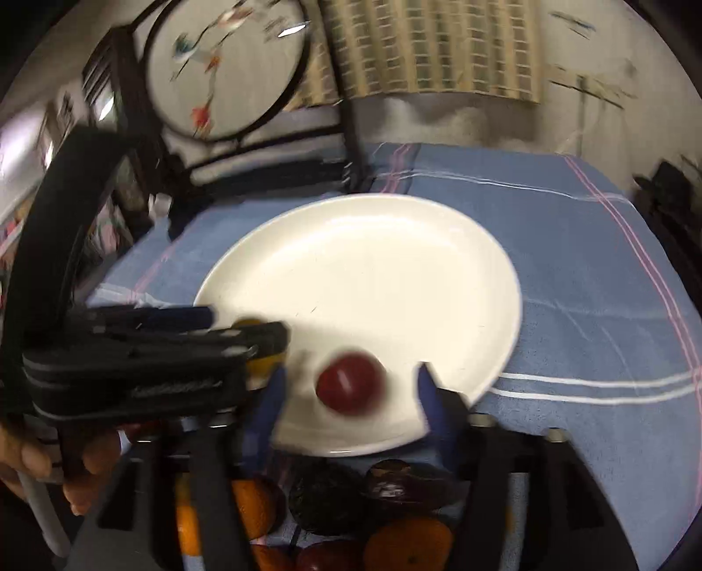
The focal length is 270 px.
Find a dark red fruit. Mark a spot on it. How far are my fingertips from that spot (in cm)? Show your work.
Where the fingertips would meet: pixel (354, 373), depth ≈ 12.9 cm
Dark red fruit: pixel (352, 385), depth ≈ 13.0 cm
Ahead = object depth - fingertip depth = 13.0 - 12.9 = 0.1 cm
Right of the fingertips ≈ -0.1 cm
Down from the fingertips ≈ 0.7 cm
Distance = √(ahead² + right² + down²) = √(0.1² + (-0.1)² + 0.7²) = 0.7 cm
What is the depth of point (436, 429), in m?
0.086
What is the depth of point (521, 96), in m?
0.521
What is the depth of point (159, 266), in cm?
34.2
